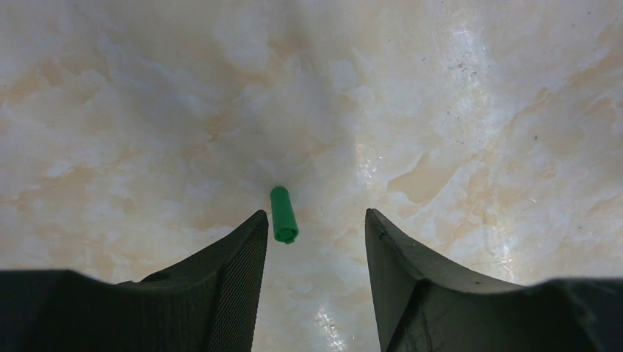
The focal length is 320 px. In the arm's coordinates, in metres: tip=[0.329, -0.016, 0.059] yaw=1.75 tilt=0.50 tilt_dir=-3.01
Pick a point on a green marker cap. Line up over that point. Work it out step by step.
Green marker cap: pixel (284, 221)
Where the gripper would land: (314, 183)
Gap right in the picture ≈ -0.016 m
Gap up in the picture ≈ -0.007 m
Picture right, in the arm's axes = (cos(yaw), sin(yaw)) = (cos(1.75), sin(1.75)) = (-0.178, 0.984)
Picture up, in the arm's axes = (-sin(yaw), cos(yaw)) = (-0.984, -0.178)
Move = gap right × picture right + gap up × picture up = -0.016 × (-0.178, 0.984) + (-0.007) × (-0.984, -0.178) = (0.010, -0.014) m
Target = tip + move = (0.329, -0.016) + (0.010, -0.014) = (0.339, -0.030) m
Distance to move = √(0.010² + (-0.014)²) = 0.017 m
Lined up before moving (within 0.02 m)? 0.017 < 0.02, so yes
